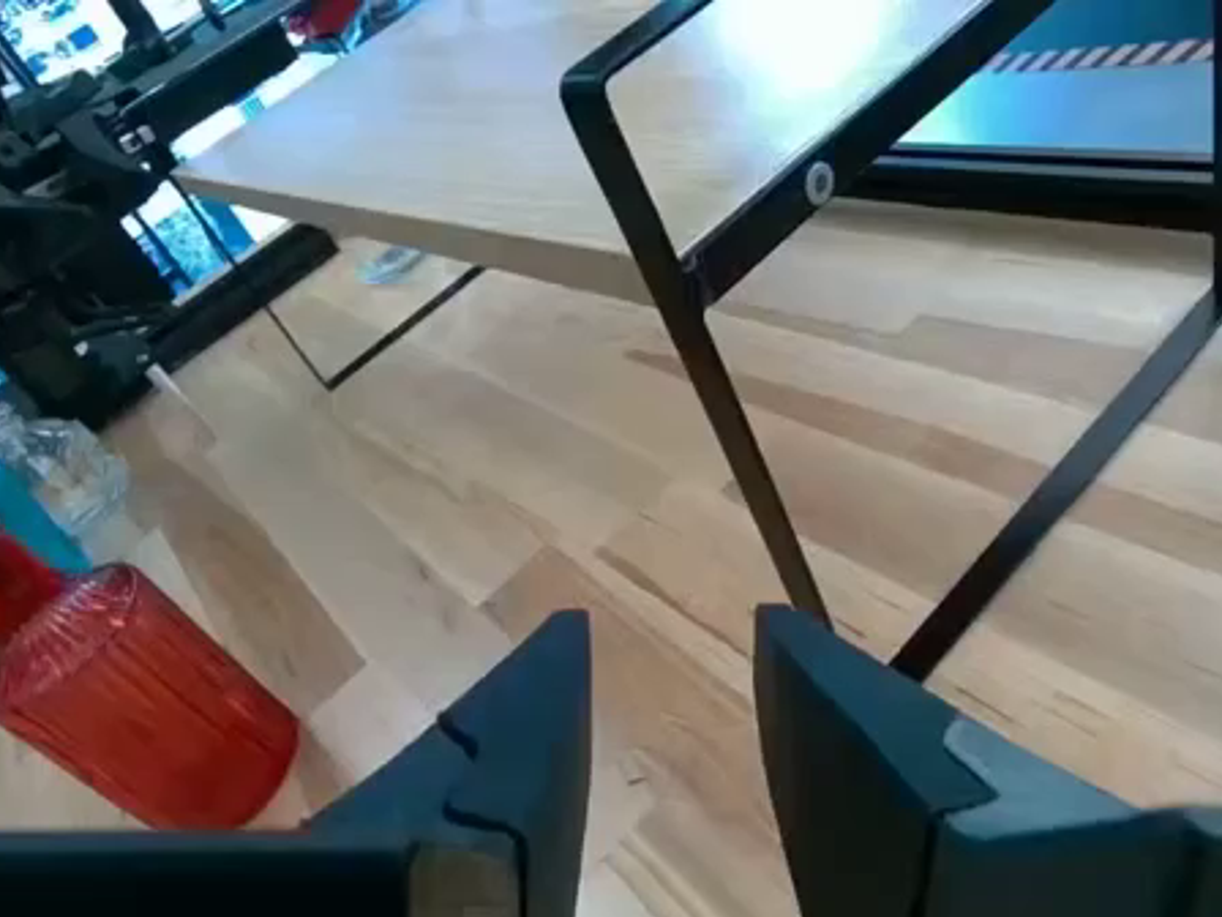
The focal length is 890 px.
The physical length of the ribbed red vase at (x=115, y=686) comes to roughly 10 cm.
